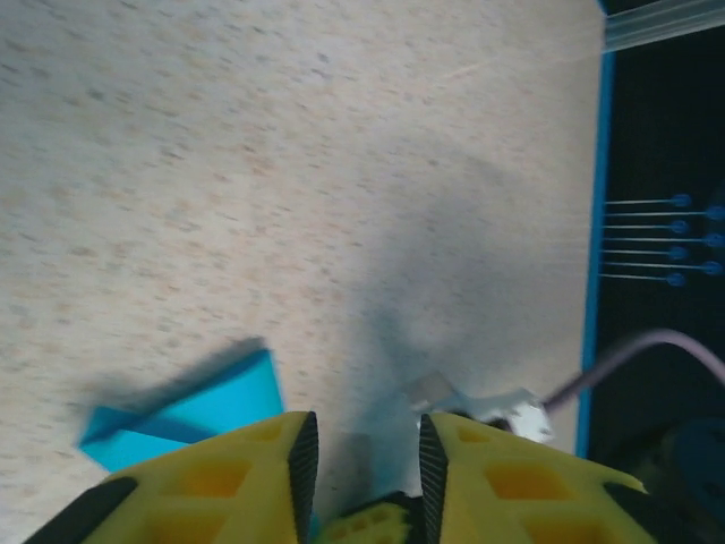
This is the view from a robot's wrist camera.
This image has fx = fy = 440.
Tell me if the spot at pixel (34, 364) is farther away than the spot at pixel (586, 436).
No.
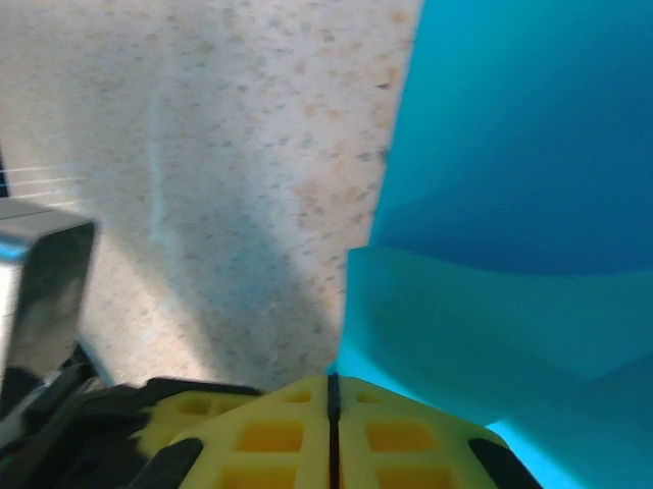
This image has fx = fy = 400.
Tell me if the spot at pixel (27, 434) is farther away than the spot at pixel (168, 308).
No.
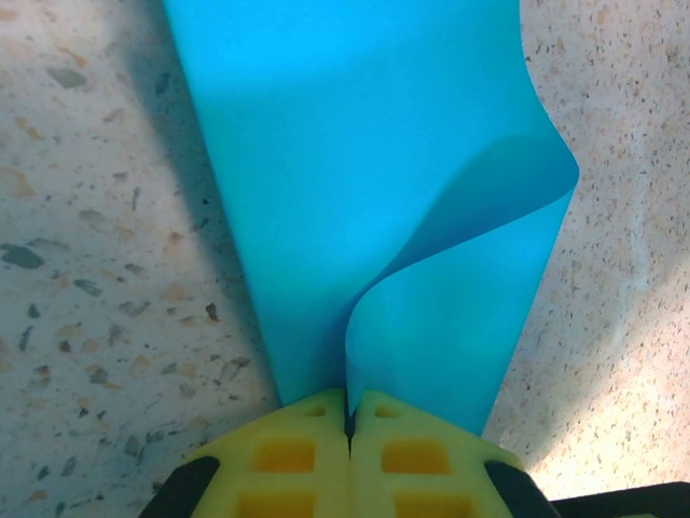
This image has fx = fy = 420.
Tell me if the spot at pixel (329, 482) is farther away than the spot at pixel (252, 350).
No.
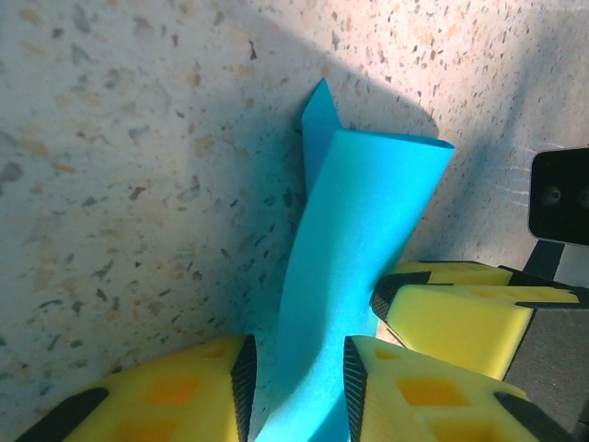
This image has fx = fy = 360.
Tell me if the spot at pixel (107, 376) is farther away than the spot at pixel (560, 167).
No.
